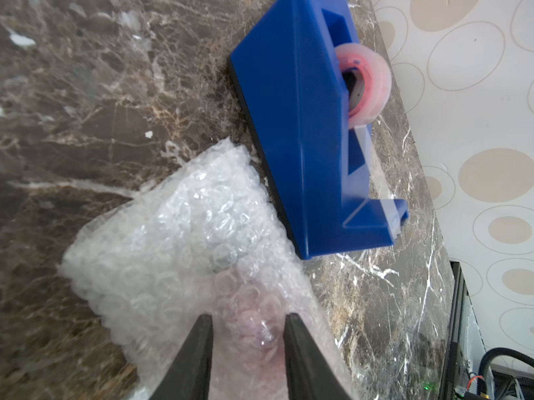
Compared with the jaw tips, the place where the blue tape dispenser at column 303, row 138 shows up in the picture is higher.
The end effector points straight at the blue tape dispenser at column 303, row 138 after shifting 1.4 in to the right and 2.2 in up.
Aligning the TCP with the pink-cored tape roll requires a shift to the right.
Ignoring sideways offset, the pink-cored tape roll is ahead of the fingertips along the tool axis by 3.0 in.
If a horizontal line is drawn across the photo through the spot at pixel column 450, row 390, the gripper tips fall above it.
